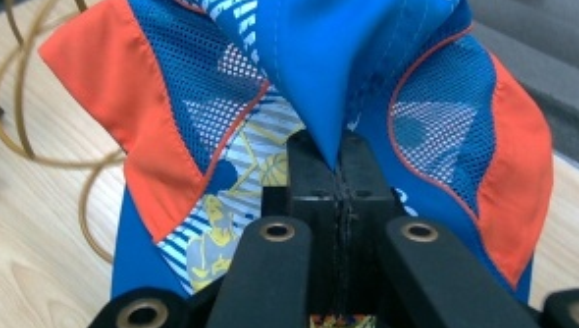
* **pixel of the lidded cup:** Not found.
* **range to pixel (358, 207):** 81 mm.
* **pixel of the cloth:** (334, 67)
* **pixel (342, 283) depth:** 86 mm.
